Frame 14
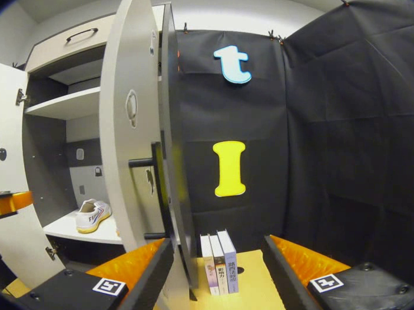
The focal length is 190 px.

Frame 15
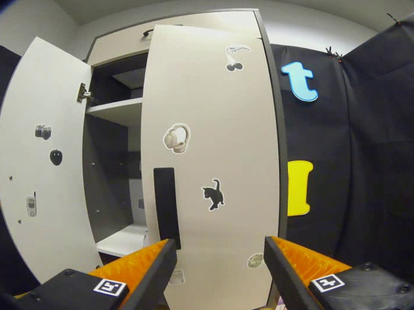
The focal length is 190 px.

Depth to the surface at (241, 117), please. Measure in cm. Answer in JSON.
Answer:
{"estimate_cm": 35.9}
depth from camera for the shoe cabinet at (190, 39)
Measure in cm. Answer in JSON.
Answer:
{"estimate_cm": 36.3}
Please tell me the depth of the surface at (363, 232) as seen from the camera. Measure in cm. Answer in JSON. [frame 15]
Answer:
{"estimate_cm": 65.3}
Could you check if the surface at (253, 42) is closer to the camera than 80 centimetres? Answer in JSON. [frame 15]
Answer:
{"estimate": true}
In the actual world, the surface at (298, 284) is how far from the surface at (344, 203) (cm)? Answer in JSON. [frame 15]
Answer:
{"estimate_cm": 109.9}
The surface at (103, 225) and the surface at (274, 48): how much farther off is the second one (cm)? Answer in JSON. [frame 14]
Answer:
{"estimate_cm": 49.3}
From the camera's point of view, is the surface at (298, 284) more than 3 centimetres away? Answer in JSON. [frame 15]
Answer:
{"estimate": true}
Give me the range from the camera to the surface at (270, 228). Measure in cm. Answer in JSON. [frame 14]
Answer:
{"estimate_cm": 103.4}
